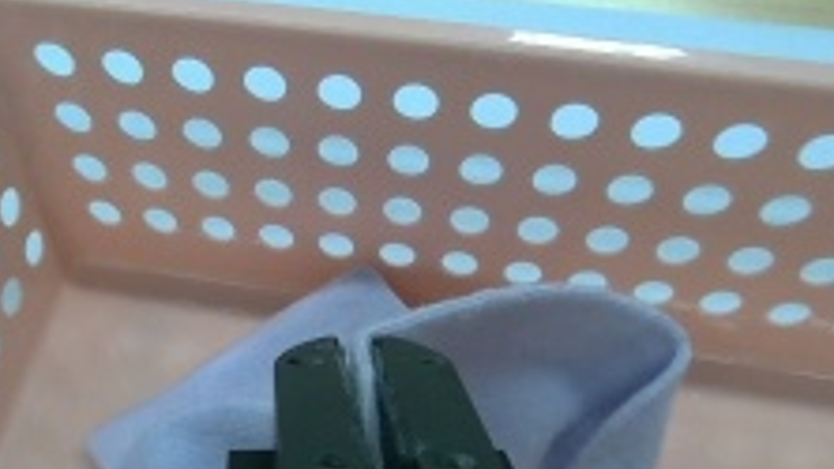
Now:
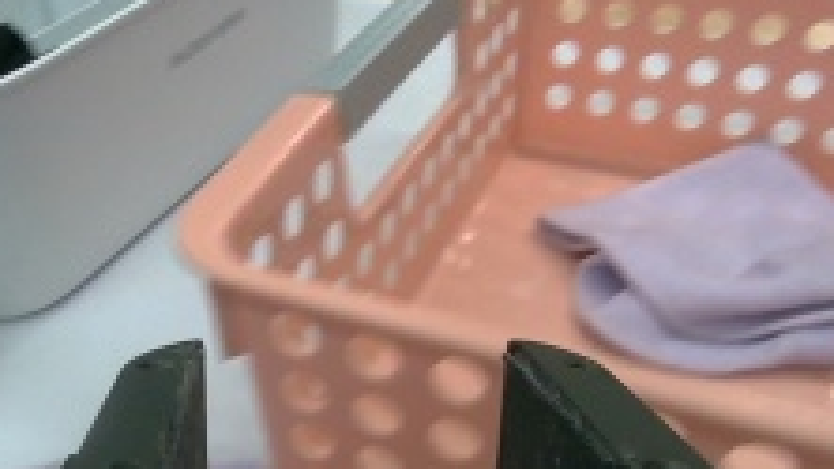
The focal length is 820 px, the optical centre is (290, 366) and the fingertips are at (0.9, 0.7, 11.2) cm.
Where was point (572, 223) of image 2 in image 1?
[105, 449]
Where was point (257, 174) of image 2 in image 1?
out of view
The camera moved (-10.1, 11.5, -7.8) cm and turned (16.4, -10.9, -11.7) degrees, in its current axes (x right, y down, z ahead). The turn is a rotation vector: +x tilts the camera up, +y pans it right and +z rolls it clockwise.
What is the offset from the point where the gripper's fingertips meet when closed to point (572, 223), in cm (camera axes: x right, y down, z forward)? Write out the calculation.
In image 1: (105, 449)
Lens distortion: small
Without the rotation = (105, 449) rotated by (-16.4, 10.9, 11.7) degrees = (219, 667)
Shift in y = 667 - 223 = 444 px
Pixels from centre = 667 - 366 = 301 px
Depth = (focal length × move down - pixels from centre × move ahead) / shift = (820 × 11.5 - 301 × (-7.8)) / 444 = (9430 - (-2347.8)) / 444 = 11777.8 / 444 = 26.5 cm
Right of the camera = (x - centre x) × depth / focal length = (572 - 290) × 26.5 / 820 = 9.1 cm
Down from the camera = (y - centre y) × depth / focal length = (223 - 366) × 26.5 / 820 = -4.6 cm
From the fingertips = (right, down, depth) - fingertips = (9.1, -4.6, 26.5) - (0.9, 0.7, 11.2) = (8.2, -5.3, 15.3) cm
Would closing now pinch that exact spot? no
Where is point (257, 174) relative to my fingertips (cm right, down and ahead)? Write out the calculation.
In image 1: out of view, so can't triangulate
Estimated depth ≈ 16.2 cm
Right of the camera = (x - centre x) × depth / focal length = (257 - 290) × 16.2 / 820 = -0.7 cm
Down from the camera = (y - centre y) × depth / focal length = (174 - 366) × 16.2 / 820 = -3.8 cm
From the fingertips = (right, down, depth) - fingertips = (-0.7, -3.8, 16.2) - (0.9, 0.7, 11.2) = (-1.6, -4.5, 5.0) cm
Would closing now pinch that exact spot? no
